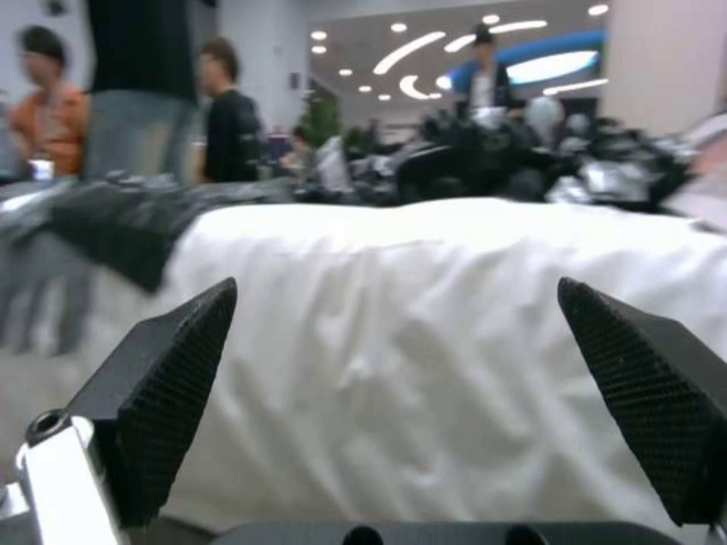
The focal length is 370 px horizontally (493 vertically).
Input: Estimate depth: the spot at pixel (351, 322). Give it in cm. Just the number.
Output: 37.5
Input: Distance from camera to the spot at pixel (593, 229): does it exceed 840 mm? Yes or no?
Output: No
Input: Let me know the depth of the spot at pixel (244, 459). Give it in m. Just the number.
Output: 0.409
